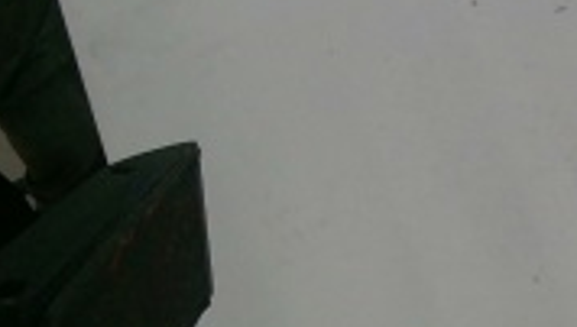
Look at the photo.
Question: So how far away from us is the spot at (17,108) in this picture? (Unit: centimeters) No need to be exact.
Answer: ~63 centimeters

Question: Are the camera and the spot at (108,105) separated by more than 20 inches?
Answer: nope

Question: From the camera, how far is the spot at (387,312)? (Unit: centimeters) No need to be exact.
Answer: ~32 centimeters

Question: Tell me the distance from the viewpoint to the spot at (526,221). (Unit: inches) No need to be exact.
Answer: ~12 inches

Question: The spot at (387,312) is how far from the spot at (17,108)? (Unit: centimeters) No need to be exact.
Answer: ~42 centimeters

